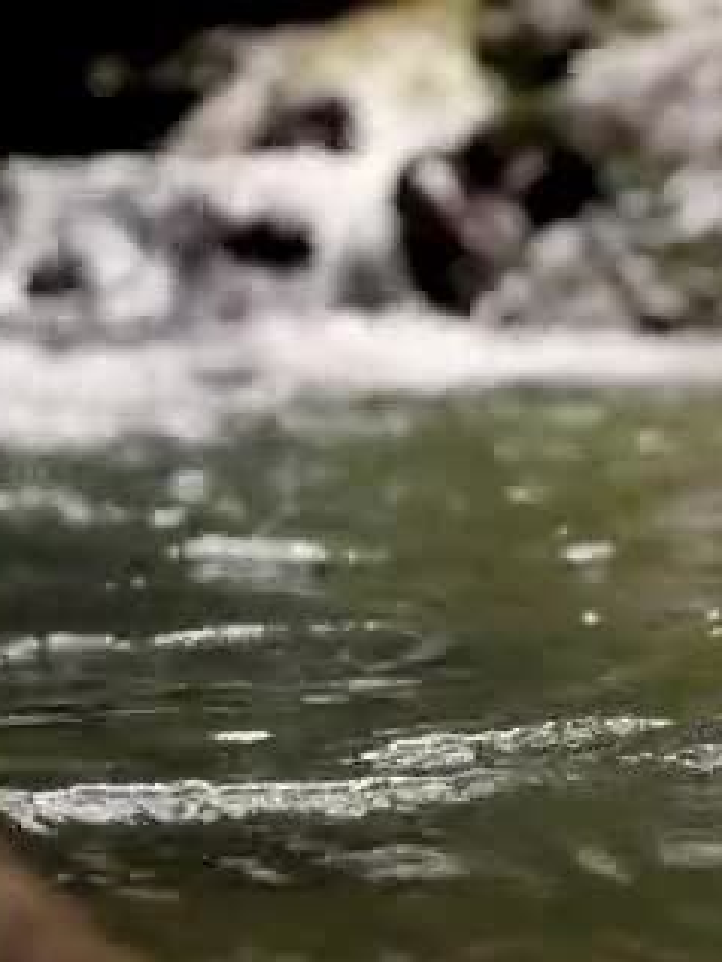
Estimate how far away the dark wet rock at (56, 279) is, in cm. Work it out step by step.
Edge pixels: (25, 282), (88, 282)
Actual span ≈ 36.9 cm
Apparent span = 88 - 25 = 63 px
Focal length ≈ 2410 px
Depth = focal length × actual span / apparent span = 2410 × 36.9 / 63 = 1411.6 cm
